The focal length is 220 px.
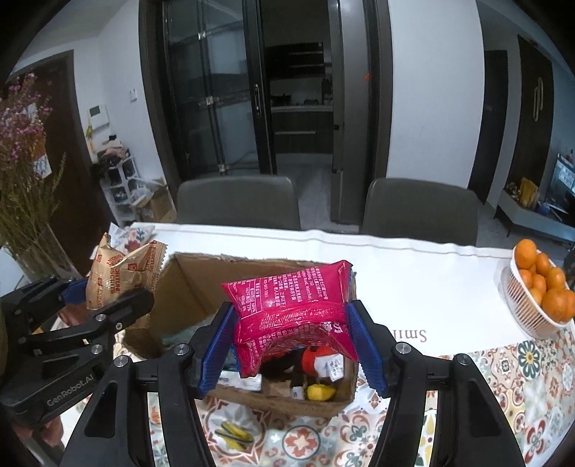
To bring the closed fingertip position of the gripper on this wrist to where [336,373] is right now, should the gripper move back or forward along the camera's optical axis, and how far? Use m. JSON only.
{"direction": "forward", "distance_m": 0.059}

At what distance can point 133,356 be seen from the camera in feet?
0.963

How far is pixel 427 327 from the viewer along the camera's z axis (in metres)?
0.314

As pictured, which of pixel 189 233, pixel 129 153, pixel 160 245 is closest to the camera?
pixel 160 245

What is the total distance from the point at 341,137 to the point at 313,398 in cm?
145.6

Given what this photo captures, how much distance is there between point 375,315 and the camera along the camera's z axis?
349 millimetres

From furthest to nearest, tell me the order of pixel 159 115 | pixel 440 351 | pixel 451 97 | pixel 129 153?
pixel 129 153
pixel 159 115
pixel 451 97
pixel 440 351

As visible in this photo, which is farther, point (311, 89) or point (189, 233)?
point (311, 89)

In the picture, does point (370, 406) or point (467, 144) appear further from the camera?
point (467, 144)

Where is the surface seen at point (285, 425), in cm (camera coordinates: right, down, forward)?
(-0.7, 23.7, 22.5)

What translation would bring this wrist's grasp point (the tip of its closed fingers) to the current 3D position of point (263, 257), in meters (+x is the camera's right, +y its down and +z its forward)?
(-0.062, -0.016, 0.352)

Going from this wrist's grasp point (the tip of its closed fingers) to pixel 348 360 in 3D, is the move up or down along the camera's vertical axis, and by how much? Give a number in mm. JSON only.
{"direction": "down", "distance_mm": 66}

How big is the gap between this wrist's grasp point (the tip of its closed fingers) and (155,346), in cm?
21.3

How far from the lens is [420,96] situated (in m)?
0.820

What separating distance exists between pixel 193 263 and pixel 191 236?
0.326 meters

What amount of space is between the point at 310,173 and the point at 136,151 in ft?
6.331

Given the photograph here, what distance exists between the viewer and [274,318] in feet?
0.316

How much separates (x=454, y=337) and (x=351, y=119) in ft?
4.434

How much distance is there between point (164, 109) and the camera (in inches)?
46.56

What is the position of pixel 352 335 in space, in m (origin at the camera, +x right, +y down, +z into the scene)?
(0.028, 0.041, 0.094)

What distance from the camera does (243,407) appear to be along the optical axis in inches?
9.66

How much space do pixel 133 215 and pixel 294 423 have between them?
1.918 meters

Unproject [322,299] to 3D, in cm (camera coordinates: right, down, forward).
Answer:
(1.5, 2.5, 10.2)

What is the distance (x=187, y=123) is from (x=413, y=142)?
58.44 inches

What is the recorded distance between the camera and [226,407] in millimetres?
243

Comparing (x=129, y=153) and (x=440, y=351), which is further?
(x=129, y=153)

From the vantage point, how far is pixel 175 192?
5.153 feet
